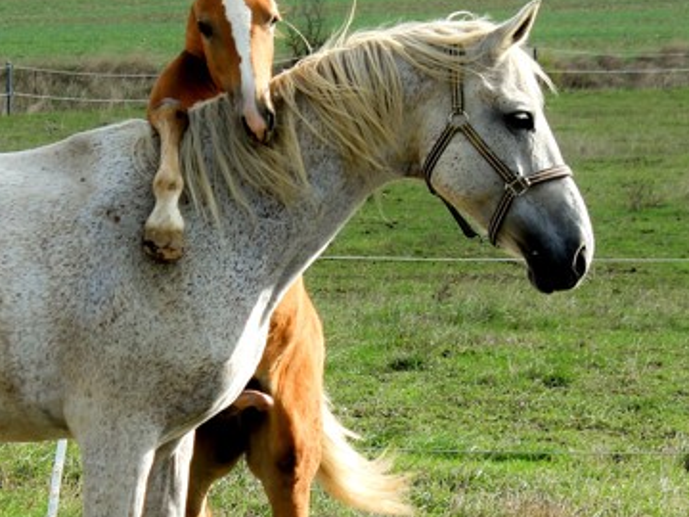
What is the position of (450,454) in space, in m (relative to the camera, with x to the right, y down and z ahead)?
(0.68, 1.25, 22.54)

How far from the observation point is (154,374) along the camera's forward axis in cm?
1129

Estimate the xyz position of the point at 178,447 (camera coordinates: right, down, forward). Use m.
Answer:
(-0.58, 0.66, 12.25)

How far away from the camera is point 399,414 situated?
24781 mm

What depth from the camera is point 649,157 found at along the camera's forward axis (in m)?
50.7

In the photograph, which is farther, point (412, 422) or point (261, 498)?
point (412, 422)

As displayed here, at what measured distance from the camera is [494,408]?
2534 centimetres

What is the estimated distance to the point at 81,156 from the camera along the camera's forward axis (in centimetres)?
1212

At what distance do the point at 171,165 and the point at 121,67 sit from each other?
56176 mm

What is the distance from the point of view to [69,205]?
38.4 feet

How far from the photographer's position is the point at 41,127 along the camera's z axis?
55.5m

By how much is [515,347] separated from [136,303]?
18.0 m

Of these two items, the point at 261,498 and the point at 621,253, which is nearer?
the point at 261,498

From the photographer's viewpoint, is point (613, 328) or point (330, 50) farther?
point (613, 328)

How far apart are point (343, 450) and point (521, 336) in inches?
609

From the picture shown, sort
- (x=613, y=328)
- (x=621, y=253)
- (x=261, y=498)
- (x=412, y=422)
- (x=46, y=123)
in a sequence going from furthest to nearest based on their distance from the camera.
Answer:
1. (x=46, y=123)
2. (x=621, y=253)
3. (x=613, y=328)
4. (x=412, y=422)
5. (x=261, y=498)

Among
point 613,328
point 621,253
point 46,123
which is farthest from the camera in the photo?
point 46,123

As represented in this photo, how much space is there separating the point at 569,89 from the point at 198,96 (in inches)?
2210

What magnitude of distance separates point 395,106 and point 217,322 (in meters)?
1.09

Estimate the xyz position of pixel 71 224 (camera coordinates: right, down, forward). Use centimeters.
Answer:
(-90, -11, 1162)

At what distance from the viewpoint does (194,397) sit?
1141 cm

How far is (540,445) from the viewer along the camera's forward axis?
2324cm

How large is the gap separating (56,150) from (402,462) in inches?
385
